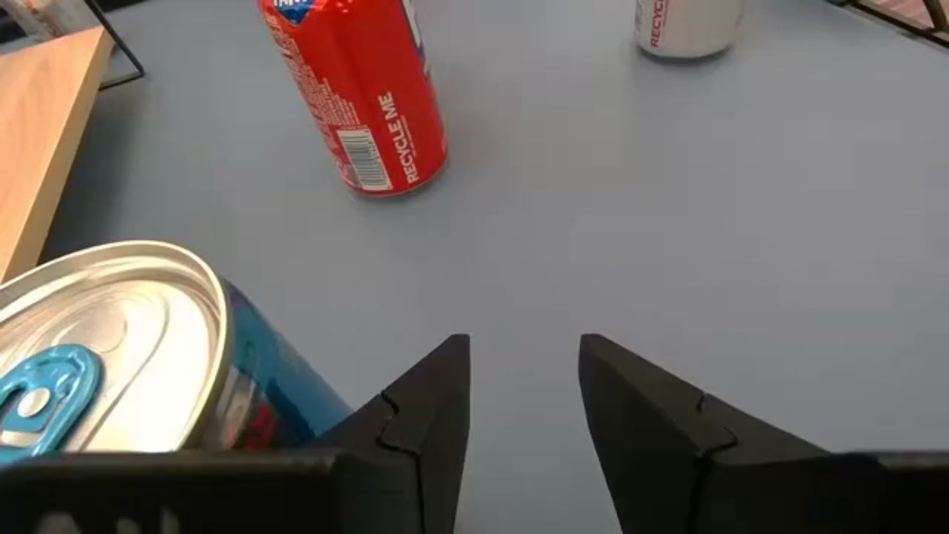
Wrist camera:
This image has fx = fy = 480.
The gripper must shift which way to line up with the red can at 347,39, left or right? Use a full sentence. In this image, the red can at 347,39 sits on the gripper's left.
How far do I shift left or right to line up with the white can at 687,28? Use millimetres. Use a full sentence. The left/right gap between the gripper fingers and the white can at 687,28 measures 113 millimetres to the right.
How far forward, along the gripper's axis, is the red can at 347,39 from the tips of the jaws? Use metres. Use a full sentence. The axial distance from the jaws to the red can at 347,39 is 0.119 metres.
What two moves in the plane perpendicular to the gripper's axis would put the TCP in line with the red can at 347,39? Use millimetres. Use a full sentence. The in-plane displacement from the gripper axis to the red can at 347,39 amounts to 64 millimetres to the left and 78 millimetres up.
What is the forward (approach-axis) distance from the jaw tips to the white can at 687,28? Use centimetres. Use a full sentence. Depth-wise, along the approach, the white can at 687,28 lies in front of the fingers by 22.1 centimetres.
